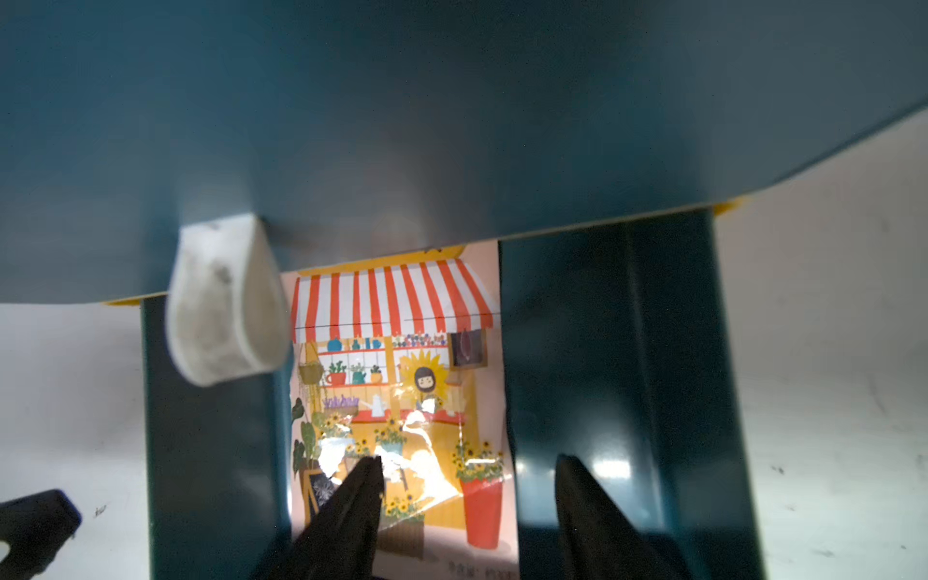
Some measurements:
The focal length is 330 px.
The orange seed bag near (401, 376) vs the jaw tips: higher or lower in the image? higher
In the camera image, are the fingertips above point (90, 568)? yes
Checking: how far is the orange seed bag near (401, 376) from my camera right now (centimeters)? 16.0
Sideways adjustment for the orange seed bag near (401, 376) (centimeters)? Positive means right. -3.1
